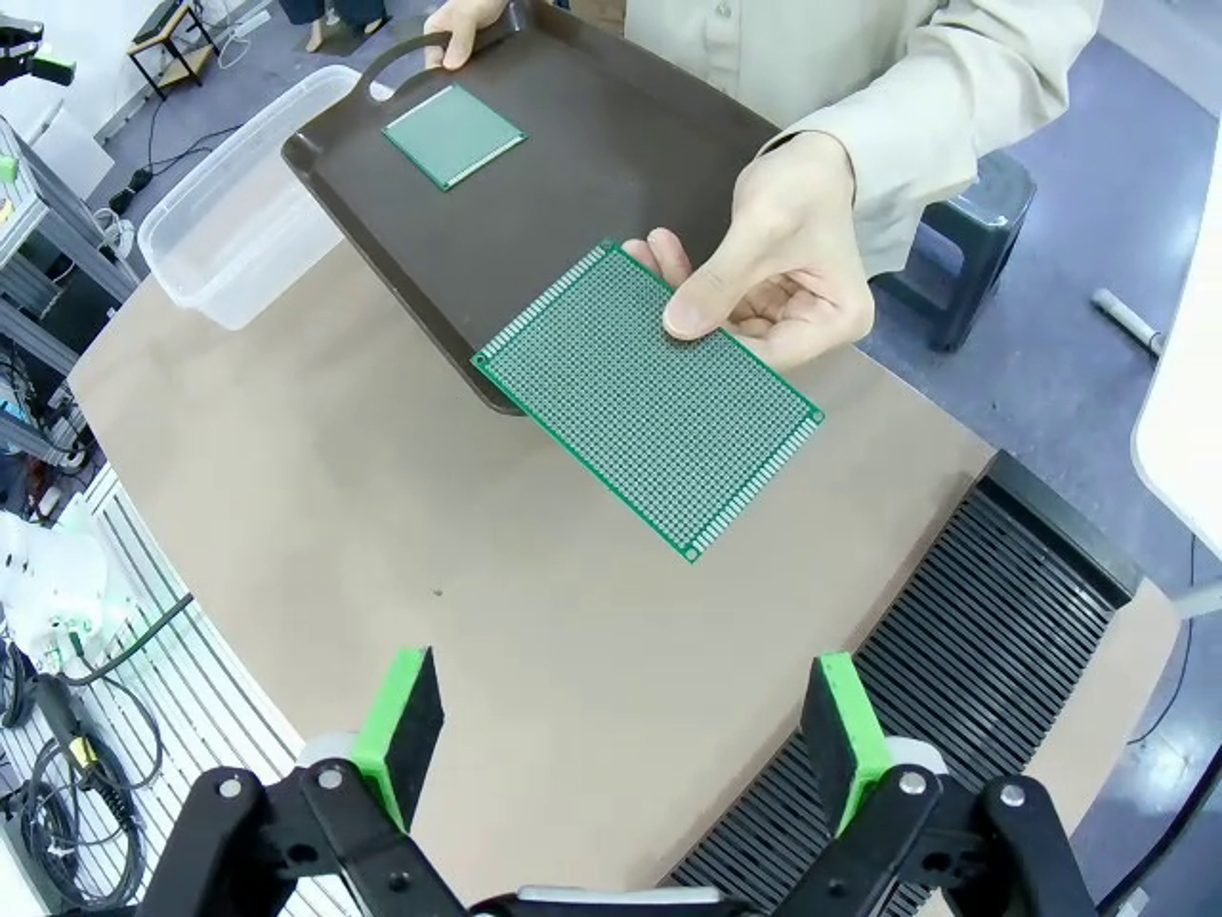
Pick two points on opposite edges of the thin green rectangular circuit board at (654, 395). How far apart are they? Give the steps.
Physical size ≈ 11.5 cm
Opposite edges: (545, 295), (758, 489)
Apparent size = √((758 - 545)² + (489 - 295)²) = 288 px
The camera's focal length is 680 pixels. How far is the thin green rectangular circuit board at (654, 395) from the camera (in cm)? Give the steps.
Depth = focal length × physical size / apparent size = 680 × 11.5 / 288 = 27.2 cm
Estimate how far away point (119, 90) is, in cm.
214.6
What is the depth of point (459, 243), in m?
0.463
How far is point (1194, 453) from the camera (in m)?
0.524
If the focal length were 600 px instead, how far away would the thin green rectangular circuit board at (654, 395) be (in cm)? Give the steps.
Depth = focal length × physical size / apparent size = 600 × 11.5 / 288 = 24.0 cm
